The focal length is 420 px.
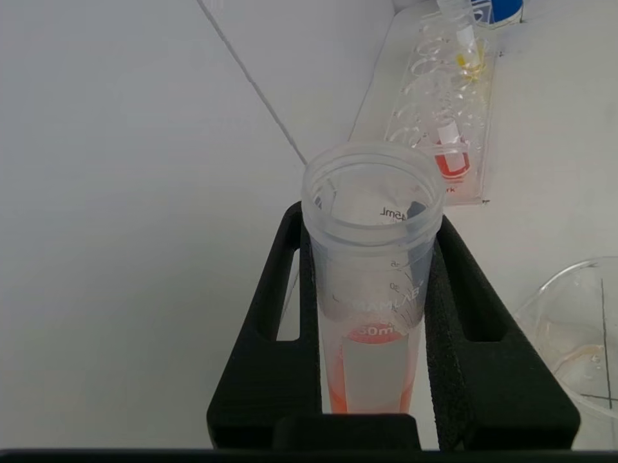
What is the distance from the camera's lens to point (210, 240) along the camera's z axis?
0.350 metres

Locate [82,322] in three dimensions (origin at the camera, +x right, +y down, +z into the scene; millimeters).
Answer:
(-140, 56, 262)

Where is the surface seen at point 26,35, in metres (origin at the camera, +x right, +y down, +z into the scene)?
(-0.153, -0.107, 0.230)

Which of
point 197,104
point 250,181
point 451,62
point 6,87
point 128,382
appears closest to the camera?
point 6,87

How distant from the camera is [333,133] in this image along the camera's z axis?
1.652ft

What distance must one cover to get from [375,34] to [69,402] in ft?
1.919

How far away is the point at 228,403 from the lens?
0.067 metres

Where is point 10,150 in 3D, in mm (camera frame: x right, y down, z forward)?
(-162, -44, 231)

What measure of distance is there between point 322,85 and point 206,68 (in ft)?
0.580

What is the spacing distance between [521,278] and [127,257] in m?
0.304

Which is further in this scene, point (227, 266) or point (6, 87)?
point (227, 266)

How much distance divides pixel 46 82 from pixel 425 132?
27.8 cm

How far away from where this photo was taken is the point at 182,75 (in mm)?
318

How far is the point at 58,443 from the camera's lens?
24.8 cm

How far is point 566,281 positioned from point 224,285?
0.918 ft

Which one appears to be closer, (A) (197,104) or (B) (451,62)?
(A) (197,104)

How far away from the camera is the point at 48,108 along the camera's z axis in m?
0.245

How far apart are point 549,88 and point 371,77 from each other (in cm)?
24.2

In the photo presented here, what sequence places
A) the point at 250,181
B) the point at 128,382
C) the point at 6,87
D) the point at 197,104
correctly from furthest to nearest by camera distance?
1. the point at 250,181
2. the point at 197,104
3. the point at 128,382
4. the point at 6,87

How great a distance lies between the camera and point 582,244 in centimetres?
32.5

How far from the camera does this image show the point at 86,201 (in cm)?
26.6

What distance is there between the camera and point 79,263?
26.2 centimetres

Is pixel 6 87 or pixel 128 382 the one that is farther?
pixel 128 382
